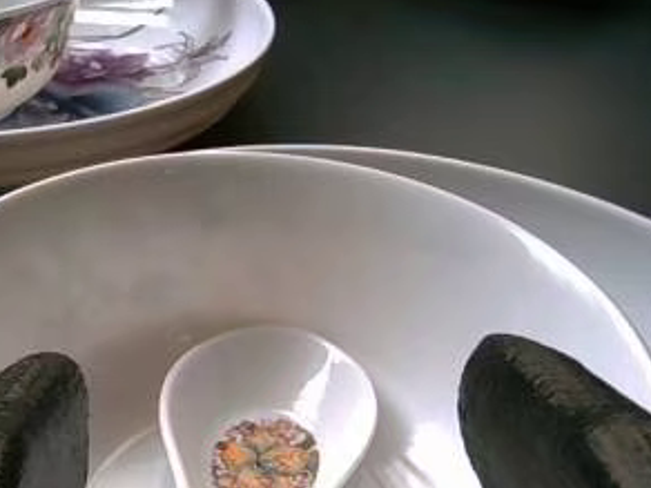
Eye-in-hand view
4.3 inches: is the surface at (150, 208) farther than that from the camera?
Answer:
Yes.
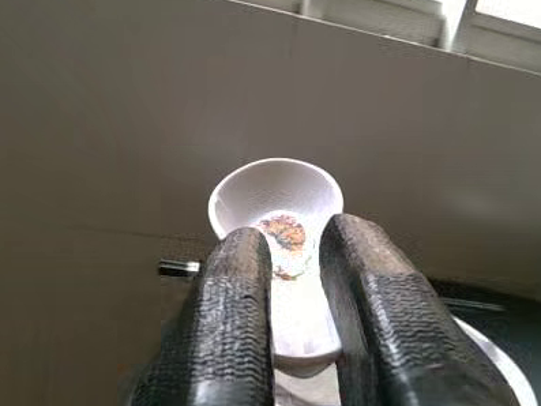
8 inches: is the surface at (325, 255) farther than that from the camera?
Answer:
No.
